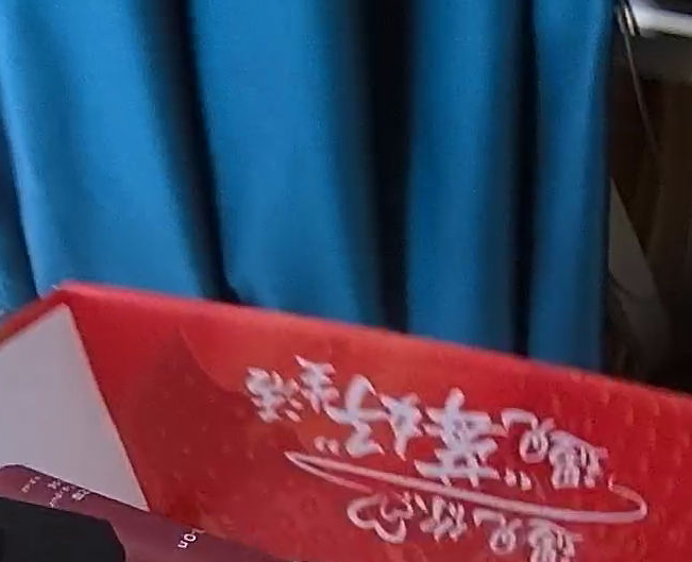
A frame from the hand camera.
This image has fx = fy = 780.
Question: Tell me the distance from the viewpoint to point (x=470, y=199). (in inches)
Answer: That's 16 in.

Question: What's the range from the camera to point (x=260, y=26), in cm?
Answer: Maybe 39 cm.

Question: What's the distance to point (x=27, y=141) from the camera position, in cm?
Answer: The camera is 46 cm from point (x=27, y=141).

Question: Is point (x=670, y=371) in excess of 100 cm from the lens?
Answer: No

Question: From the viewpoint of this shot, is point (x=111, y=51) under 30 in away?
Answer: Yes

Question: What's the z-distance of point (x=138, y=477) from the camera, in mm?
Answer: 336 mm or so.

